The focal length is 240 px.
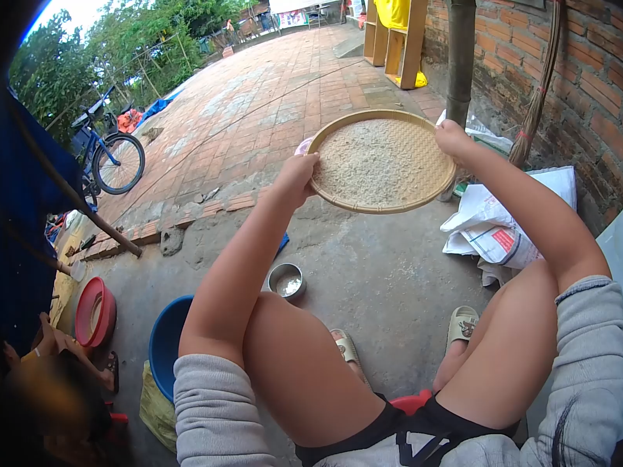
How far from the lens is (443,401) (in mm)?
299

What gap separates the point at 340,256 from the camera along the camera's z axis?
0.875 metres

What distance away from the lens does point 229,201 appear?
1.089 metres

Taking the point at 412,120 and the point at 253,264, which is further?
the point at 412,120

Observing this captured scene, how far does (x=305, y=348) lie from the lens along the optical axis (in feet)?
0.923

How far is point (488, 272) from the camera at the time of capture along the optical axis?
610mm

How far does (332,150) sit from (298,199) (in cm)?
14.2

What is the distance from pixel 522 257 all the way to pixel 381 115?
48.9 cm

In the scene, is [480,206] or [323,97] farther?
[323,97]

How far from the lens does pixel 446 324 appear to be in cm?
62.9

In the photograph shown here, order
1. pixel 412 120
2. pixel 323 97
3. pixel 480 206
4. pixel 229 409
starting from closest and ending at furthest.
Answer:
pixel 229 409, pixel 412 120, pixel 480 206, pixel 323 97

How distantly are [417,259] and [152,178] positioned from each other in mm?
2016

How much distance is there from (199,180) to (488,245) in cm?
154.8

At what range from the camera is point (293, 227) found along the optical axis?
38.41 inches

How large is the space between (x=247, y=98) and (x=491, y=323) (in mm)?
2439

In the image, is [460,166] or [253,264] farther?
[460,166]

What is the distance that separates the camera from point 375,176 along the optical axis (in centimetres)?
37.4

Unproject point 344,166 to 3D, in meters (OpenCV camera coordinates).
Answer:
(0.057, -0.117, 0.404)

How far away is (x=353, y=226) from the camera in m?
0.937

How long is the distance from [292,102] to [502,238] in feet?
5.624

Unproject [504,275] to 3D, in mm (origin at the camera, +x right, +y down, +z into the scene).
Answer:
(607, 137, 573)

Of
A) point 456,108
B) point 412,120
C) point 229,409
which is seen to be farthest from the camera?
point 456,108

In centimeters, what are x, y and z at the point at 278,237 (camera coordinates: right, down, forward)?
(-4.6, 0.5, 33.3)
